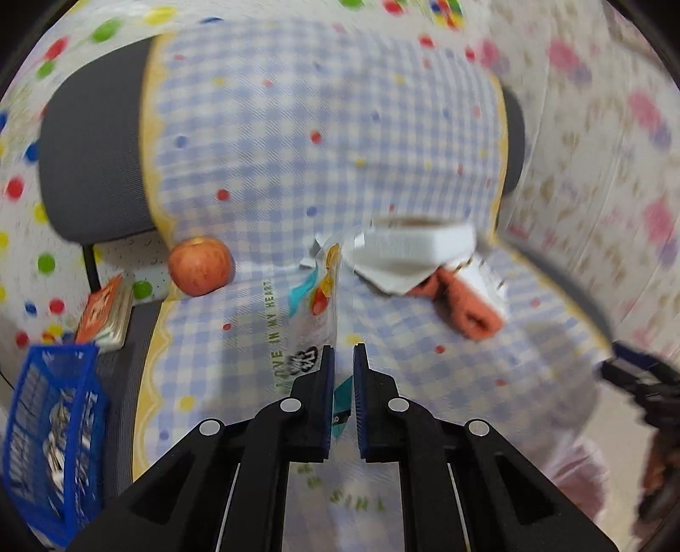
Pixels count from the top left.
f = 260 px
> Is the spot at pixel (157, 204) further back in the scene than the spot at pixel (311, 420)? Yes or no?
Yes
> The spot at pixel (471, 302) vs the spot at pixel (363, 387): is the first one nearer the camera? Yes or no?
No
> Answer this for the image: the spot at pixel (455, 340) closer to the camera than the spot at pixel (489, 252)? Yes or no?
Yes
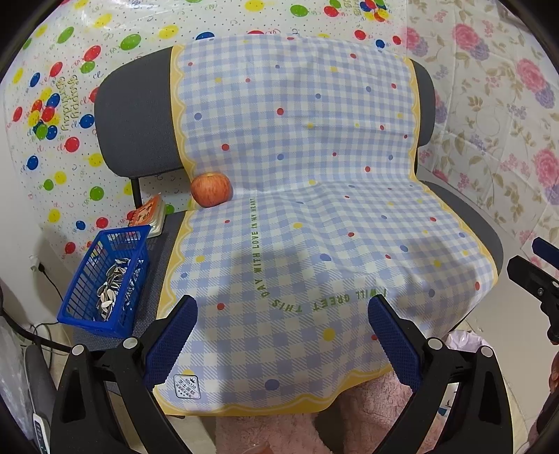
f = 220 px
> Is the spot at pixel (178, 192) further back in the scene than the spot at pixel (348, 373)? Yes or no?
Yes
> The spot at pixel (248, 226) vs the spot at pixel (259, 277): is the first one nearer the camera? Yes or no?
No
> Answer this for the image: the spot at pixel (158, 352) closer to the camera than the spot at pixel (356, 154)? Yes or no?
Yes
